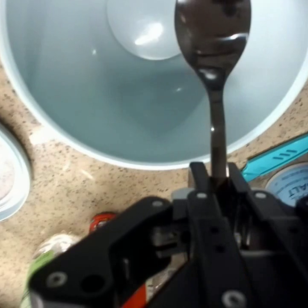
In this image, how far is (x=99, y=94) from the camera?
0.230 metres

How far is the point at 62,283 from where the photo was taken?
0.275 feet

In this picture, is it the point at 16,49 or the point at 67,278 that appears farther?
the point at 16,49

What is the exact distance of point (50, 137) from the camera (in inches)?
12.49

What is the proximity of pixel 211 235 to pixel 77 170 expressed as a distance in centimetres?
27.2

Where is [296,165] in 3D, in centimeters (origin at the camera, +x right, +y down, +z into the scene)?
(16.3, 1.3, 35.6)

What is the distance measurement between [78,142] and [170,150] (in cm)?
6.4

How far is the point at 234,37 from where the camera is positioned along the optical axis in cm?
15.5

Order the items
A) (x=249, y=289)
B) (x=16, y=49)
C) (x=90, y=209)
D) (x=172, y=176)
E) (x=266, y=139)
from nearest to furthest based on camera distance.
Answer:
(x=249, y=289)
(x=16, y=49)
(x=266, y=139)
(x=172, y=176)
(x=90, y=209)

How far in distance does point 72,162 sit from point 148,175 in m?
0.086

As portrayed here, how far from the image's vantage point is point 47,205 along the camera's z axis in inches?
15.21

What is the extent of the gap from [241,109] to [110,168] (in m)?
0.179

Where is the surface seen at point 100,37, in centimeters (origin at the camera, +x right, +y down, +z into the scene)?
(-4.0, -8.7, 23.5)

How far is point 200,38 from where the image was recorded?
15.6 cm

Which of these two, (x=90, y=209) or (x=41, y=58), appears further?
(x=90, y=209)

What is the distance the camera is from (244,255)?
0.096m

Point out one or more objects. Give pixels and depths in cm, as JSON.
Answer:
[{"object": "spoon", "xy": [213, 56], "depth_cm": 15.8}, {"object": "wide light blue bowl", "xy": [97, 111], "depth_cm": 22.4}]

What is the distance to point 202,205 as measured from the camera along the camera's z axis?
122 mm
